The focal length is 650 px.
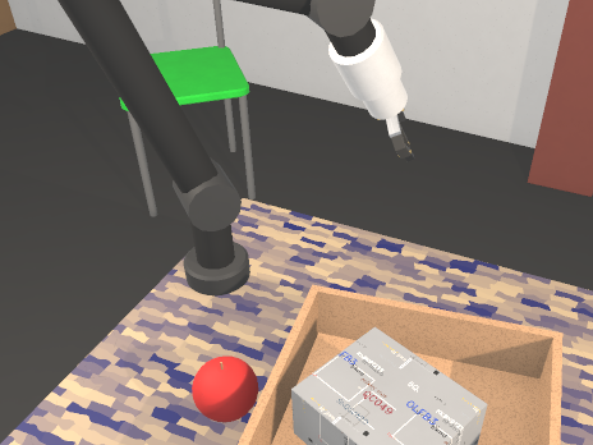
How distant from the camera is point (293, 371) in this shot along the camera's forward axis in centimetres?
73.7

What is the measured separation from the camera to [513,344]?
0.738 m

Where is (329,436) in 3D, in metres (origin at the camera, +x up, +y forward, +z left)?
(-0.218, 0.644, -0.033)

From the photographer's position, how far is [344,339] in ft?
2.692

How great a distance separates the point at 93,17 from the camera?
660mm

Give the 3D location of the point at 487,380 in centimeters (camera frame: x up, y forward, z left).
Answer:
(-19.0, 75.7, -23.0)

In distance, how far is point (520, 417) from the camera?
28.00 inches

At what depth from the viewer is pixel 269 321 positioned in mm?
856

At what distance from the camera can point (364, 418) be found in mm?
628

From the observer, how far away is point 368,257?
0.957 metres

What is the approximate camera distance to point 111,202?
2575 millimetres
